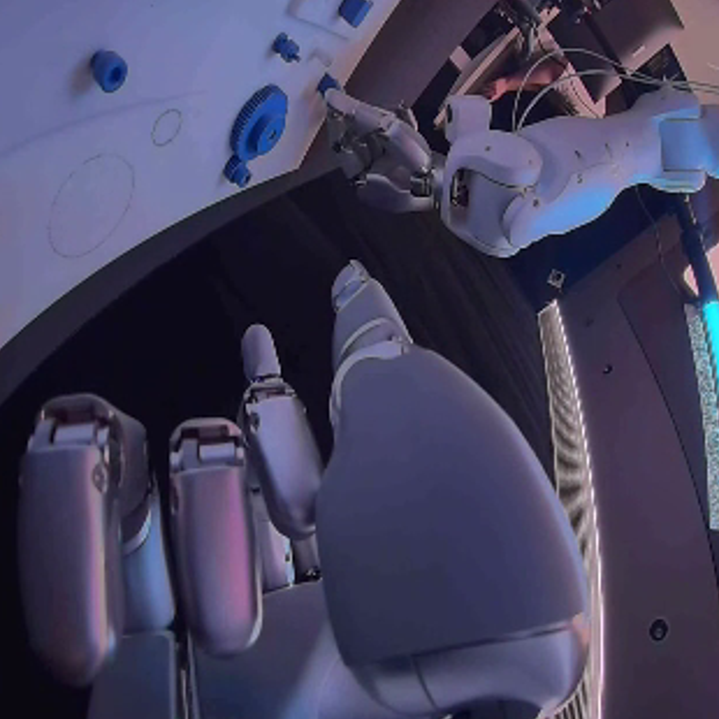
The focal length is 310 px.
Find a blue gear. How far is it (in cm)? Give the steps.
Pixel: (260, 124)
Endpoints: (243, 157), (277, 89)
Size in the image = sqrt((277 - 243)**2 + (157 - 89)**2) = 76 px
Actual size ~ 5.6 cm
Distance from the camera = focal length * actual size / size in the image = 310 * 5.6 / 76 = 22.8 cm
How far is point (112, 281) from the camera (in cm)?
22.4
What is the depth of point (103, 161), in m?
0.127
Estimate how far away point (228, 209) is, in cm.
32.9
